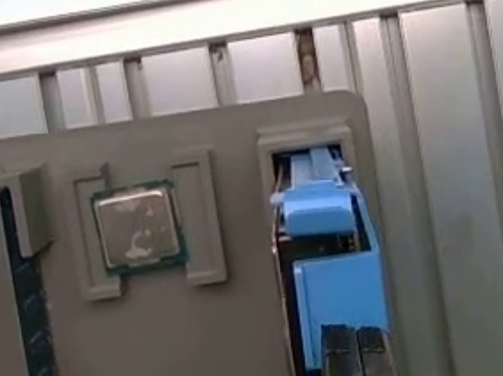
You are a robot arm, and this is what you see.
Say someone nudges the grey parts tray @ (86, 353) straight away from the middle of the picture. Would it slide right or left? Left
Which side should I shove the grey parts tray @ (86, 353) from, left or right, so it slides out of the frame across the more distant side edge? Left
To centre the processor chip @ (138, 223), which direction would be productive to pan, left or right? Left
